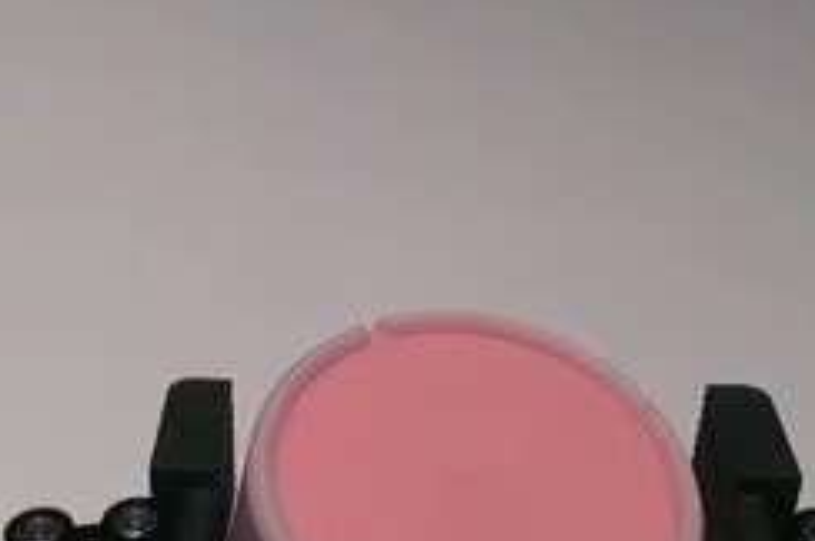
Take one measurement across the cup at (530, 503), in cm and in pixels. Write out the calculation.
Actual size ≈ 5.3 cm
Endpoints: (235, 520), (695, 494)
Apparent size = √((695 − 235)² + (520 − 494)²) = 461 px
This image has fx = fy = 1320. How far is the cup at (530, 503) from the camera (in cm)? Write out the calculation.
Depth = focal length × actual size / apparent size = 1320 × 5.3 / 461 = 15.2 cm
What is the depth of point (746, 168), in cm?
33.9
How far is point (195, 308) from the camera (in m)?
0.289
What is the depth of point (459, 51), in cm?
37.1
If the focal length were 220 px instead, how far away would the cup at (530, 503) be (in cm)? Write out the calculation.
Depth = focal length × actual size / apparent size = 220 × 5.3 / 461 = 2.5 cm
